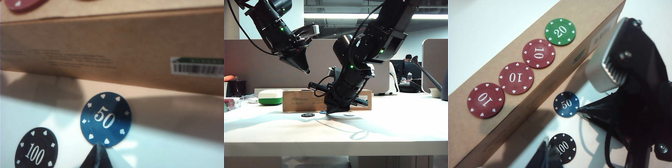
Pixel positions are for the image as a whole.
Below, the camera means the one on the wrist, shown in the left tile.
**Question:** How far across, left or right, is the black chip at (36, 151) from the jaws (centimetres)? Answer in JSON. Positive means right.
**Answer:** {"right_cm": -5.0}

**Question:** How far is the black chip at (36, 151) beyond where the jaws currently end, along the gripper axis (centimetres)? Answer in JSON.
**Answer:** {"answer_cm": 1.3}

